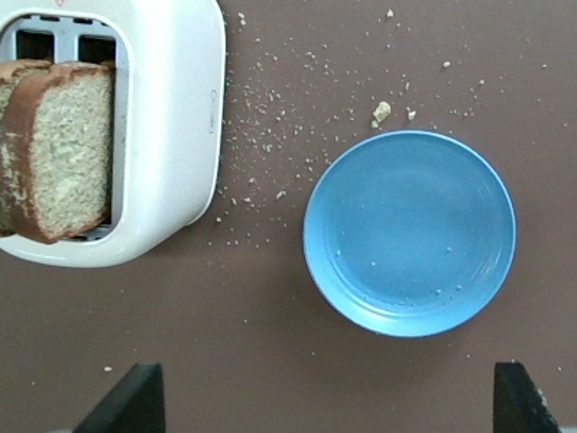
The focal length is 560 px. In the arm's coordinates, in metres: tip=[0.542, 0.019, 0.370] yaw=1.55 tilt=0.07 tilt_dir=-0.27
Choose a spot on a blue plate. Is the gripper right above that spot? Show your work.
Blue plate: pixel (411, 232)
Where the gripper would land: (362, 167)
Offset right in the image ≈ 0.045 m
Offset up in the image ≈ -0.066 m
Image right, in the arm's axes = (cos(yaw), sin(yaw)) = (cos(1.55), sin(1.55)) = (0.021, 1.000)
Image up, in the arm's axes = (-sin(yaw), cos(yaw)) = (-1.000, 0.021)
Move = offset right × image right + offset up × image up = 0.045 × (0.021, 1.000) + (-0.066) × (-1.000, 0.021) = (0.067, 0.044) m
Target = tip + move = (0.542, 0.019) + (0.067, 0.044) = (0.609, 0.063) m
Distance to move = √(0.067² + 0.044²) = 0.080 m
Lined up (within 0.02 m)? 0.080 ≥ 0.02, so no
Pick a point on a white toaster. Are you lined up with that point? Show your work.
White toaster: pixel (145, 83)
Where the gripper would land: (362, 167)
Offset right in the image ≈ -0.140 m
Offset up in the image ≈ 0.083 m
Image right, in the arm's axes = (cos(yaw), sin(yaw)) = (cos(1.55), sin(1.55)) = (0.021, 1.000)
Image up, in the arm's axes = (-sin(yaw), cos(yaw)) = (-1.000, 0.021)
Move = offset right × image right + offset up × image up = -0.140 × (0.021, 1.000) + 0.083 × (-1.000, 0.021) = (-0.086, -0.138) m
Target = tip + move = (0.542, 0.019) + (-0.086, -0.138) = (0.456, -0.119) m
Distance to move = √((-0.086)² + (-0.138)²) = 0.163 m
Lined up (within 0.02 m)? 0.163 ≥ 0.02, so no
